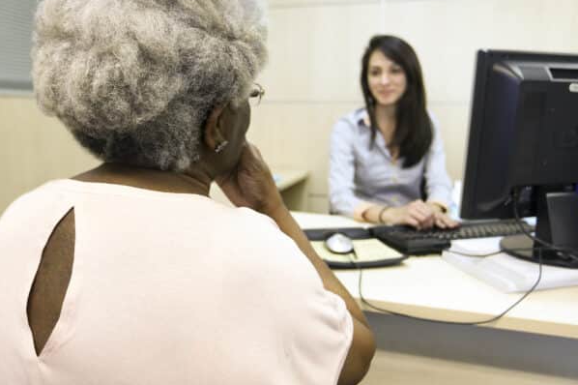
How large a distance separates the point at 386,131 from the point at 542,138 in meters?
1.28

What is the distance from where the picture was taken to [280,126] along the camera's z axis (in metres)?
2.89

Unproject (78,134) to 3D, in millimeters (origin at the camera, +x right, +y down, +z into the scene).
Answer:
(-306, -84, 622)

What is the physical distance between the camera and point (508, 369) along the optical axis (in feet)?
3.30

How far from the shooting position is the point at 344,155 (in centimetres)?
223

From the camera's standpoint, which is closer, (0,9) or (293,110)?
(0,9)

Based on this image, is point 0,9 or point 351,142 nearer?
point 0,9

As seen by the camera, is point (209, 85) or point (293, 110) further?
point (293, 110)

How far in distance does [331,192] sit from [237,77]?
154cm

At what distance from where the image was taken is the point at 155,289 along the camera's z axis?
1.61 feet

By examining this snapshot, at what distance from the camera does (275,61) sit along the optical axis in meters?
2.80

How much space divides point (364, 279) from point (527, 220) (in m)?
0.78

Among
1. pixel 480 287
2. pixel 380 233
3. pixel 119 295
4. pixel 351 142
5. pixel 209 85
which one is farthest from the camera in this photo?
pixel 351 142

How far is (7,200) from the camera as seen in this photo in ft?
4.61

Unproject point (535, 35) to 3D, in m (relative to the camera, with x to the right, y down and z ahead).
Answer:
(1.38, -0.88, 2.41)

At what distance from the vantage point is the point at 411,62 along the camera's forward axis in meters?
2.14

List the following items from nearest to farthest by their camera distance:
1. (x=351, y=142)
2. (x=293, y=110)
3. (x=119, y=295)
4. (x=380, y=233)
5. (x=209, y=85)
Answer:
(x=119, y=295)
(x=209, y=85)
(x=380, y=233)
(x=351, y=142)
(x=293, y=110)

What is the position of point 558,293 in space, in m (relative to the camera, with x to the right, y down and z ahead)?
(0.60, 0.22, 0.98)

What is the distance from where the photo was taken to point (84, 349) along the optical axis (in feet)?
1.58

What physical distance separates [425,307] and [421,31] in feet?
6.86

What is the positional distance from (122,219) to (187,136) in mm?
151

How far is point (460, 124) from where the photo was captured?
8.56 feet

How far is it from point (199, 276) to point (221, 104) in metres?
0.25
